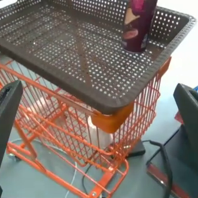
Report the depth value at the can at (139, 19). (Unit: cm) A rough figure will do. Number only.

43

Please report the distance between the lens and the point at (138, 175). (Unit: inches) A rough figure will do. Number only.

41

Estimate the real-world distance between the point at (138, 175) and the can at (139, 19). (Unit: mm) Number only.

854

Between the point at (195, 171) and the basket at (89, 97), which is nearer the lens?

basket at (89, 97)

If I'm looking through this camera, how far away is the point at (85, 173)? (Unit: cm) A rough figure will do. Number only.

100

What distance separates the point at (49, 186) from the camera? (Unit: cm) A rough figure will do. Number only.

97

